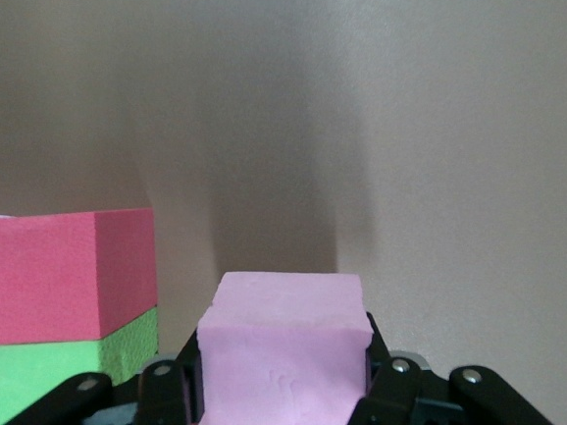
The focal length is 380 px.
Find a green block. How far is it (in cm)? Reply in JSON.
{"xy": [31, 368], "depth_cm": 17.0}
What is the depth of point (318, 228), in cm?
22.7
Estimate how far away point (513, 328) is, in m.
0.219
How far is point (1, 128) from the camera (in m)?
0.240
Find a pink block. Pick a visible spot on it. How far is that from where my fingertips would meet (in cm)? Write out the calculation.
Where the fingertips would meet: pixel (289, 329), depth: about 16.4 cm
Pink block: pixel (77, 272), depth: about 17.3 cm
Forward = object depth - fingertip depth = 17.3 - 16.4 = 0.9 cm
Right of the fingertips: about -9.8 cm
Down from the fingertips: about -2.2 cm
Distance = sqrt(forward^2 + right^2 + down^2) = sqrt(0.9^2 + (-9.8)^2 + (-2.2)^2) = 10.1 cm
